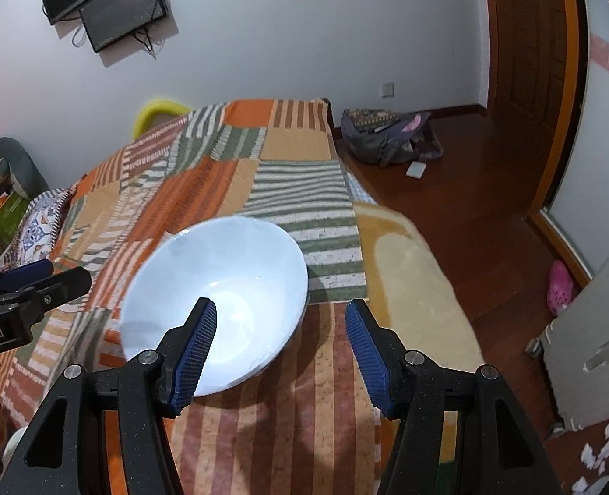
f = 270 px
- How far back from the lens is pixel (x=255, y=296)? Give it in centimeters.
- Approximately 21.9 cm
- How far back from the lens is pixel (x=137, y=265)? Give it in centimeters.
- Approximately 28.1 cm
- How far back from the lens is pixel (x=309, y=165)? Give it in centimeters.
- Approximately 42.9 cm
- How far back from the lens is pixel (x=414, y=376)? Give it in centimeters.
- Approximately 7.0 cm
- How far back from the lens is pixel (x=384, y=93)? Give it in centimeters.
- Approximately 139.3 cm
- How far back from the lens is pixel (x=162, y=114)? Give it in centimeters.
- Approximately 112.2 cm
